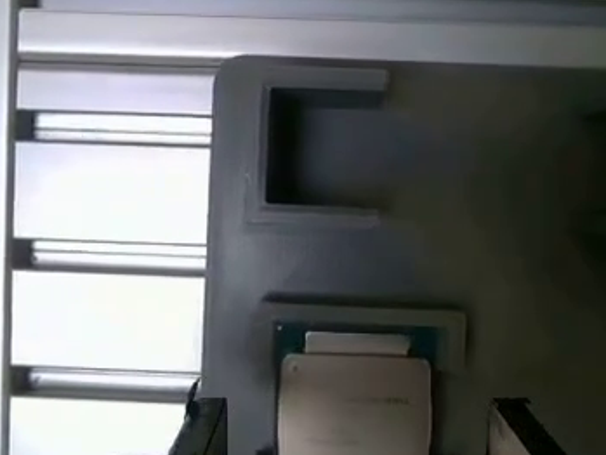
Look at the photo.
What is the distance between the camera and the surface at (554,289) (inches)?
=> 8.0 in
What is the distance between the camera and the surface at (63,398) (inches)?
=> 8.4 in
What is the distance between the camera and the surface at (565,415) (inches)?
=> 8.1 in
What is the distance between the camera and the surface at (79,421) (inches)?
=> 8.5 in
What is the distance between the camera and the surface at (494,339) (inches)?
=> 8.0 in
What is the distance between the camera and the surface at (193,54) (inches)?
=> 8.2 in
